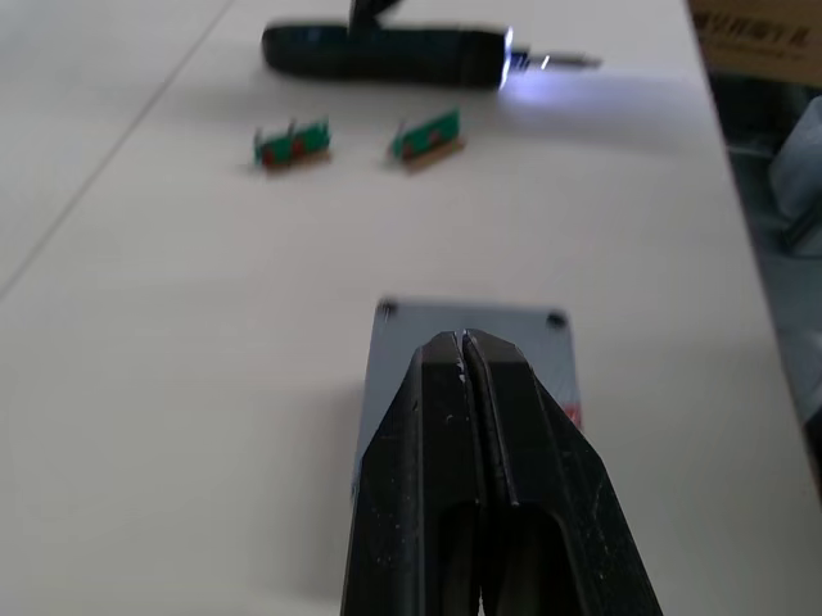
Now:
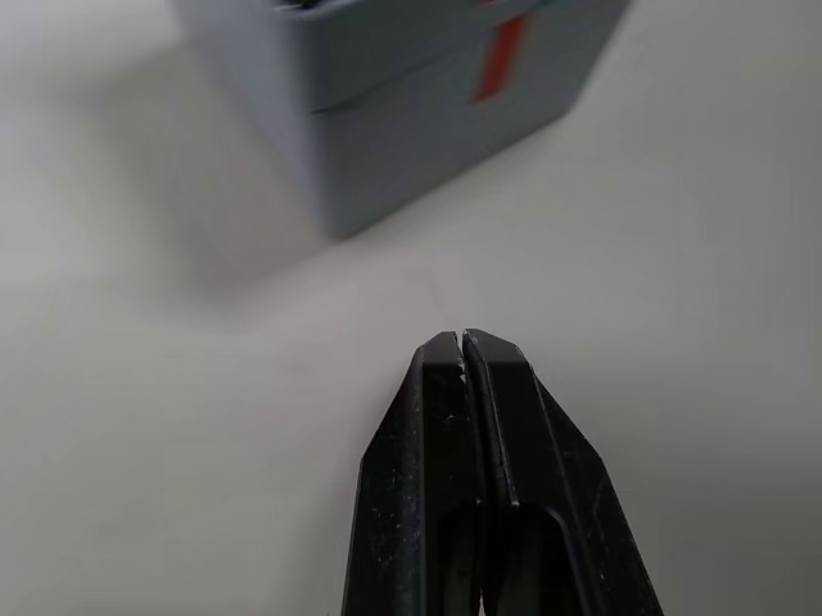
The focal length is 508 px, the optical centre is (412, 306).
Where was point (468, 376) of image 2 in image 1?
on the gripper
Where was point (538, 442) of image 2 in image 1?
on the gripper
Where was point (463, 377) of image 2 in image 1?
on the gripper
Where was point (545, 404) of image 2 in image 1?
on the gripper
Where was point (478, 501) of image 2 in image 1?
on the gripper
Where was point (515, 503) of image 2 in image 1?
on the gripper
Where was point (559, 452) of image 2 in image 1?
on the gripper
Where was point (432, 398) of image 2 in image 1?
on the gripper
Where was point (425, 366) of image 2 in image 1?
on the gripper
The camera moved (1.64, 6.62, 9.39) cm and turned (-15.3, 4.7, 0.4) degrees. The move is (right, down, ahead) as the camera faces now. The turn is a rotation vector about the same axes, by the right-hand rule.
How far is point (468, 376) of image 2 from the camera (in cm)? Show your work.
Match in image 1: it moves with the camera, so can't triangulate
Depth by eye: about 7.5 cm
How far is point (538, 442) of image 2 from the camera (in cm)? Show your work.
Match in image 1: it moves with the camera, so can't triangulate
Depth by eye: about 6.5 cm
